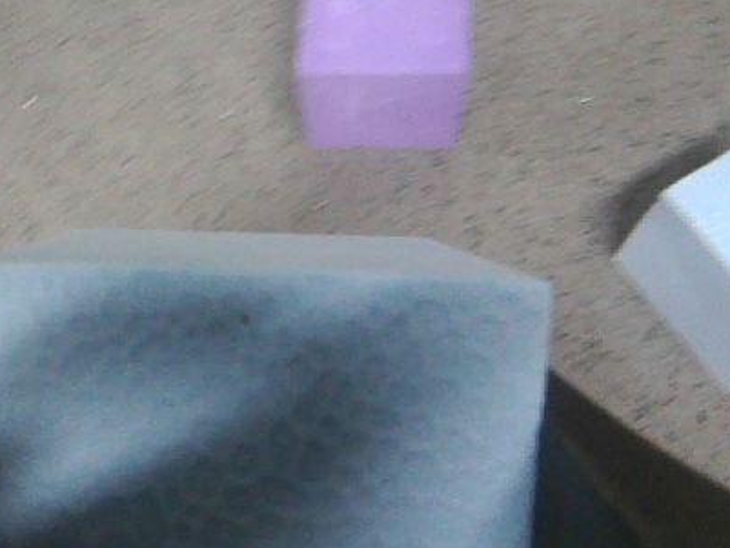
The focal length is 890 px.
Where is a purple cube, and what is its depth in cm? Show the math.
Location: (386, 6)
Edge pixels: (299, 40), (472, 40)
Span in the image = 472 - 299 = 173 px
Actual span ~ 6.0 cm
Distance = focal length * actual span / span in the image = 890 * 6.0 / 173 = 30.9 cm
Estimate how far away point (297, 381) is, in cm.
8.8
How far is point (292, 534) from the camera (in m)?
0.088
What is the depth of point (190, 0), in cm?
40.7
